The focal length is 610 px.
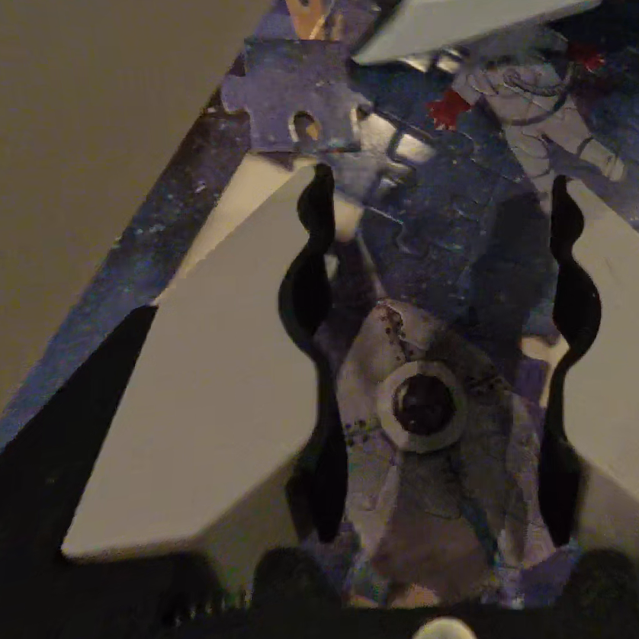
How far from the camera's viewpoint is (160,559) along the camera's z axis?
0.228ft

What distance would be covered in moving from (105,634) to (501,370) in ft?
0.36

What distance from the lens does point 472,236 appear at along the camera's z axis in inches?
6.23

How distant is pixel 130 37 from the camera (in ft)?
0.51

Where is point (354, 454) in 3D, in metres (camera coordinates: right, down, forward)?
(0.010, 0.030, 0.147)

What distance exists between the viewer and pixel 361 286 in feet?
0.50

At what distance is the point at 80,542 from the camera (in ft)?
0.24

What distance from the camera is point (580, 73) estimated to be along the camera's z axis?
0.17 meters

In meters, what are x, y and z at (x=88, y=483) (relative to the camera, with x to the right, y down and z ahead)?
(-0.024, 0.017, 0.078)

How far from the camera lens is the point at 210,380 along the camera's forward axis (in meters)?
0.09

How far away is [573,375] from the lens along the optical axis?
80 mm

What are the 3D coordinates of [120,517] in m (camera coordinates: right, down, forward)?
(-0.019, 0.020, 0.074)

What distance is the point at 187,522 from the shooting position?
2.82 inches
